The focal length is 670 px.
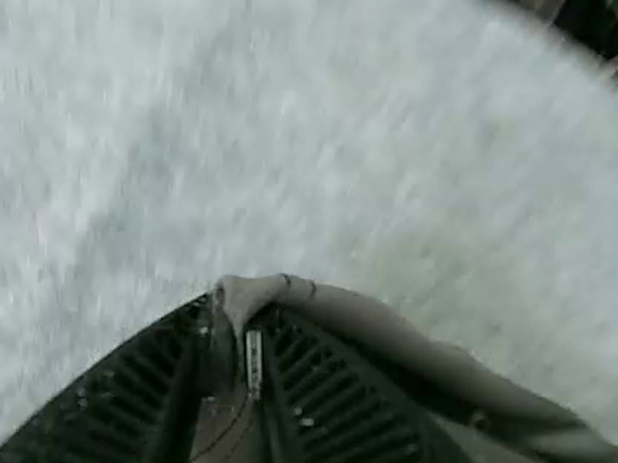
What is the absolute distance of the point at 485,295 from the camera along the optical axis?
35.4 centimetres

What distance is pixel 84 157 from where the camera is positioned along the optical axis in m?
0.32

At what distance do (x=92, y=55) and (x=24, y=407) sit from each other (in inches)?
6.73

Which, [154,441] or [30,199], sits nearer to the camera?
[154,441]

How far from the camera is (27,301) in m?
0.29

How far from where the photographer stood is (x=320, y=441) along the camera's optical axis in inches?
3.67

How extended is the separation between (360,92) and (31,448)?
30.8 centimetres

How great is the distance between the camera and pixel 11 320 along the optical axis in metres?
0.29

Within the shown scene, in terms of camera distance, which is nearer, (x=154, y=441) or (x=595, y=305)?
(x=154, y=441)

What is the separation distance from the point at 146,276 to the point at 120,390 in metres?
0.21

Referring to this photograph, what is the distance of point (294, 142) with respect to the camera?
35.6 centimetres

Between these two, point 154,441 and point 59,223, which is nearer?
point 154,441

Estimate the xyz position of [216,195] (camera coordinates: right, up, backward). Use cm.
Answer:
(-4.7, 1.8, -33.6)

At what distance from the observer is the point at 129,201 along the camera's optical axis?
0.32 m

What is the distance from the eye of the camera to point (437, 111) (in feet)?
1.23

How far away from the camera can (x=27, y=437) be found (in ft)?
0.30

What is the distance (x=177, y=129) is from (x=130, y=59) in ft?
0.14

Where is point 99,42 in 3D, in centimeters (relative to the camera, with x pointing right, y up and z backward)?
(-10.7, 9.7, -33.2)

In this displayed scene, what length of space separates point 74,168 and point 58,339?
81mm

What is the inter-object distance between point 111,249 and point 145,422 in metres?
0.23

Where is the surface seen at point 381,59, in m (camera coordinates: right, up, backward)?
(0.040, 0.096, -0.376)
